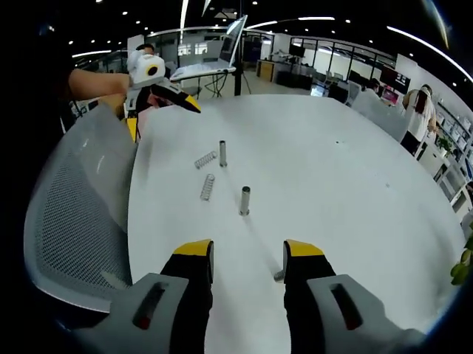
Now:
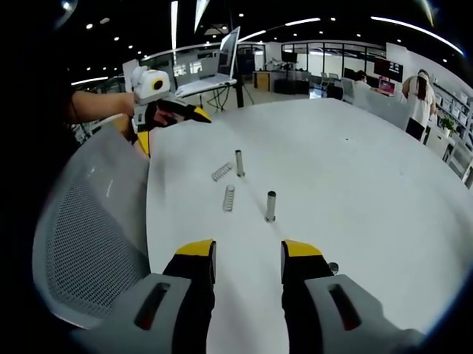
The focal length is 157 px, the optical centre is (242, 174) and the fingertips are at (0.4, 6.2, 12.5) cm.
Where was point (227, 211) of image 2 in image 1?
[204, 199]
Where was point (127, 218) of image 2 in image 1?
[111, 195]
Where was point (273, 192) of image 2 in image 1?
[248, 188]
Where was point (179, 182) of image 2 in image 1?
[164, 166]
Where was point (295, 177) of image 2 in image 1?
[276, 173]
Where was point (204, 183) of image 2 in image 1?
[186, 169]
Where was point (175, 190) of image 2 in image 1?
[159, 173]
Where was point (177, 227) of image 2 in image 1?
[156, 210]
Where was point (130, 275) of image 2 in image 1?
[110, 250]
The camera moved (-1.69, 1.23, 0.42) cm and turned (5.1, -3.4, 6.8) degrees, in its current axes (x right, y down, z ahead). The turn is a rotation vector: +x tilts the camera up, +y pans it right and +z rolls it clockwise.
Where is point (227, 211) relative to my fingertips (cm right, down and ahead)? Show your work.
In image 1: (204, 199)
Lens distortion: small
Without the rotation = (204, 199) rotated by (-5.1, 3.4, -6.8) degrees = (217, 217)
Parallax in x = 217 − 227 = -10 px
Pixels from centre = 217 − 242 = -25 px
Depth = (focal length × move right − pixels from centre × move ahead) / parallax = (157 × (-1.69) − (-25) × 0.42) / (-10) = (-265.33 − (-10.5)) / (-10) = -254.83 / (-10) = 25.5 cm
Right of the camera ≈ -2.6 cm
Down from the camera ≈ 6.1 cm
From the fingertips = (right, down, depth) − fingertips = (-2.6, 6.1, 25.5) − (0.4, 6.2, 12.5) = (-3.0, -0.1, 13.0) cm
Between the fingers? no
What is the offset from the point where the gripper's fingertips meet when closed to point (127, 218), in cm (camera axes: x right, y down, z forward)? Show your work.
In image 1: (111, 195)
Lens distortion: too large to triangulate
Depth ≈ 22.9 cm
Right of the camera ≈ -21.8 cm
Down from the camera ≈ 8.4 cm
From the fingertips = (right, down, depth) − fingertips = (-21.8, 8.4, 22.9) − (0.4, 6.2, 12.5) = (-22.2, 2.2, 10.4) cm
Between the fingers? no
